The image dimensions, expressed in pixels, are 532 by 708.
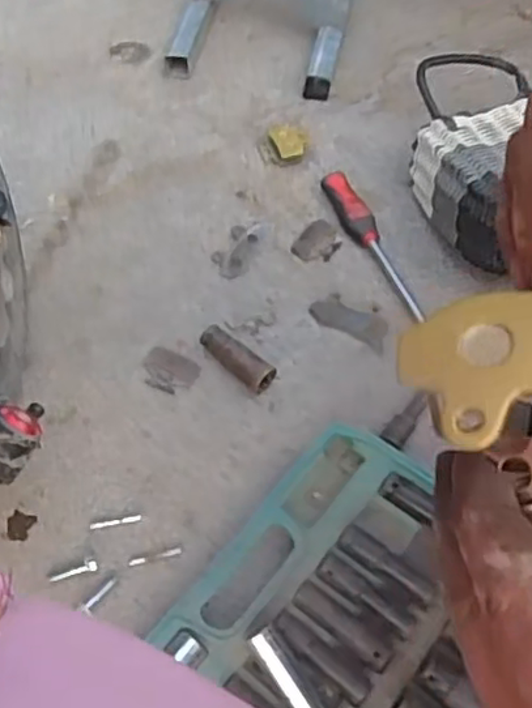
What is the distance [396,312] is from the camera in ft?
2.450

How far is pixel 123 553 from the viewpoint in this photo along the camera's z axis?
60.5 cm

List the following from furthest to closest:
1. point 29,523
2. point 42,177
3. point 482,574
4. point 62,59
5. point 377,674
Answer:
point 62,59
point 42,177
point 29,523
point 377,674
point 482,574

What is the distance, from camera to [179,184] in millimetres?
836

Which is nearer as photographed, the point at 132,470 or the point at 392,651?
the point at 392,651

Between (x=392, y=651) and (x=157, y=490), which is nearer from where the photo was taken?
(x=392, y=651)

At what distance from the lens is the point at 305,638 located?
553 mm

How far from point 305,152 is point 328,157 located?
0.095ft

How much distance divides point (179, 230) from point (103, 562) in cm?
36.7

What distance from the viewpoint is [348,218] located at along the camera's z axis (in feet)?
2.613

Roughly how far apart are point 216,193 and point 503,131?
29.2 cm

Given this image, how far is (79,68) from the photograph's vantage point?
3.040 ft

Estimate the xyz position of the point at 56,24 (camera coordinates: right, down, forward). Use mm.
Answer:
(-275, -428, 965)

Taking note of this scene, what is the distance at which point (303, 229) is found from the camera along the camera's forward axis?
0.801 metres

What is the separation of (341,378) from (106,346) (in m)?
0.224

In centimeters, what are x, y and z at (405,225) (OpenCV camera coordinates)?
(13.9, -13.1, 80.6)

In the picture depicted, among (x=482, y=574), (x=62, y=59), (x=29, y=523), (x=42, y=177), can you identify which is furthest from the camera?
(x=62, y=59)

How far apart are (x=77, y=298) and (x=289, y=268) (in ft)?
0.709

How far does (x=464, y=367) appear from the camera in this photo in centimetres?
19.7

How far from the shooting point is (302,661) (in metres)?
0.555

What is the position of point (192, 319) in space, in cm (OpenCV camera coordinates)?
(-7.5, -3.3, 73.3)

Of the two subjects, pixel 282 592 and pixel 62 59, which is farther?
pixel 62 59
